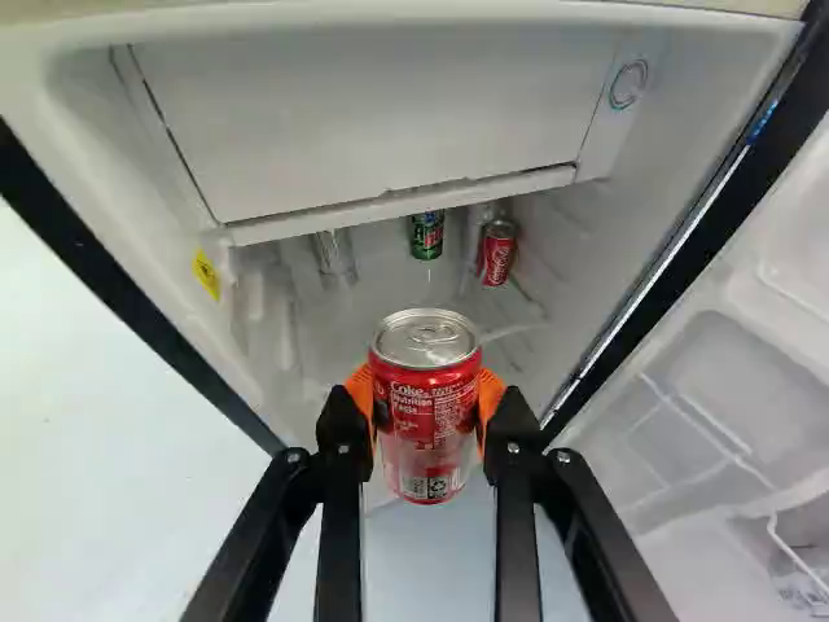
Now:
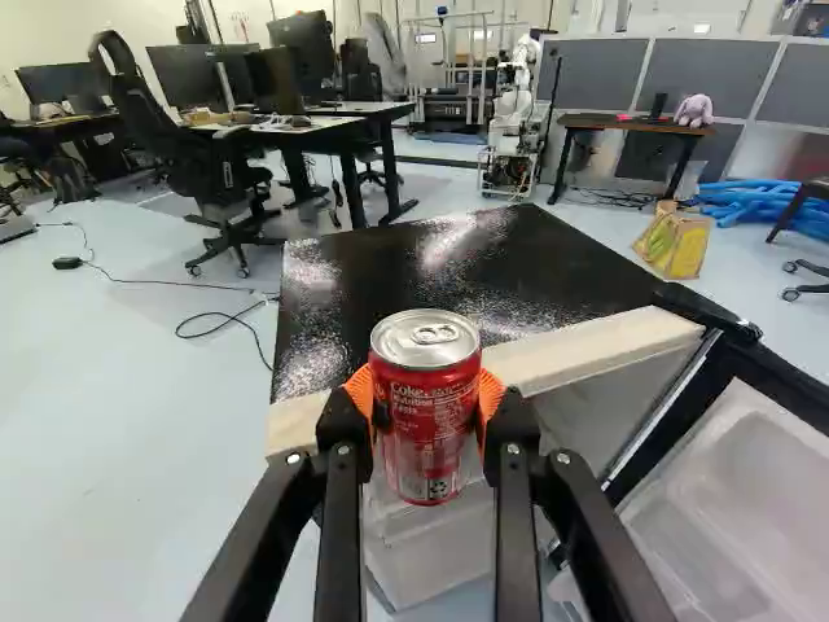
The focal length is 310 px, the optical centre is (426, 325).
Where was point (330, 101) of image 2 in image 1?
out of view
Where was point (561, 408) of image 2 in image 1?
[551, 261]
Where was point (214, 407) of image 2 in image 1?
hidden
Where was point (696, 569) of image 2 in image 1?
[749, 411]
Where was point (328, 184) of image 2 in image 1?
hidden
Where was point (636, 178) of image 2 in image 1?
hidden
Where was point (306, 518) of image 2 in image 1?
on the gripper
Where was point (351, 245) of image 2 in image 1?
out of view
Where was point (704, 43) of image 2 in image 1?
out of view
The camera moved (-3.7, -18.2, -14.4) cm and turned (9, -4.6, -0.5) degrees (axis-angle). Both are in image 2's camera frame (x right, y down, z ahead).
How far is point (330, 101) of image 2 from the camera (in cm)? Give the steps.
Same point in image 1: out of view, so can't triangulate
Depth ~ 209.3 cm
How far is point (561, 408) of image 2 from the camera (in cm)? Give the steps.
Same point in image 1: (551, 261)
Lens distortion: small
With the camera's turn undone = (551, 261) rotated by (-9, 4.6, 0.5) degrees = (579, 310)
Parallax in y = 310 - 408 = -98 px
Pixels from centre = 310 - 325 = -15 px
Depth = (focal length * move down - pixels from centre * move ahead) / parallax = (310 * (-18.2) - (-15) * (-14.4)) / (-98) = (-5642 - 216) / (-98) = -5858 / (-98) = 59.8 cm
